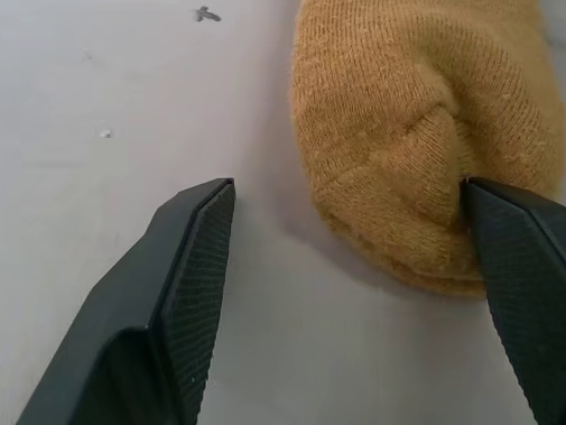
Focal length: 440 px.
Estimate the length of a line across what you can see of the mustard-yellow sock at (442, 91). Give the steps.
Actual size ≈ 6.8 cm
Opposite edges: (291, 91), (557, 91)
Apparent size = 557 − 291 = 266 px
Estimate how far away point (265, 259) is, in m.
0.096
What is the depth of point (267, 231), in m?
0.099
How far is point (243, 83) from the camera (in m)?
0.114
